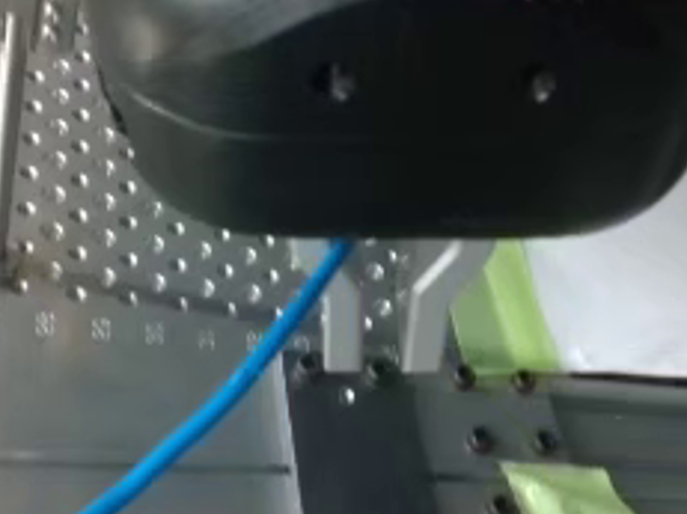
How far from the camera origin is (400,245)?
0.424m

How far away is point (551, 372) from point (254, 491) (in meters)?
0.157

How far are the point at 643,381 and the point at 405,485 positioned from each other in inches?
6.14

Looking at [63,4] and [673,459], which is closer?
[63,4]

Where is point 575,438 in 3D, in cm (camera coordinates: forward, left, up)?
(39.6, -10.2, -8.0)

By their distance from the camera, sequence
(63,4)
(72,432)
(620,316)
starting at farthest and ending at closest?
(620,316) → (72,432) → (63,4)

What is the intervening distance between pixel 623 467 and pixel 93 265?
24.2cm

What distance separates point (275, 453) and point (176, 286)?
0.263 ft

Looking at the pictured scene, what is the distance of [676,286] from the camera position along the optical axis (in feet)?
1.585

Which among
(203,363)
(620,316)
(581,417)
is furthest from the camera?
(620,316)

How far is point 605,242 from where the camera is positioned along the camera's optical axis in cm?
48.5

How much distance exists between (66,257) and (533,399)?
0.669ft

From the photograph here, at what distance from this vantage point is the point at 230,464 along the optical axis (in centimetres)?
31.8

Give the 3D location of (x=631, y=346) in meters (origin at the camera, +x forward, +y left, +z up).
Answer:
(0.439, -0.139, -0.043)

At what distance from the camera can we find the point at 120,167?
39.1cm

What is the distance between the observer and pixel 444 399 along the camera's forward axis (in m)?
0.373

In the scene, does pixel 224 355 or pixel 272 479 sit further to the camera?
pixel 224 355

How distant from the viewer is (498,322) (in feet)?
1.356

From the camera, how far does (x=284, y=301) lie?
376 mm

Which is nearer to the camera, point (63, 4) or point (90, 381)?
point (63, 4)

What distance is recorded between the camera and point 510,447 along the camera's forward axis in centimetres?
36.9

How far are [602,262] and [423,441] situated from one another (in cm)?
17.0

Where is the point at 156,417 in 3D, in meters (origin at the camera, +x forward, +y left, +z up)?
(0.320, 0.067, -0.058)
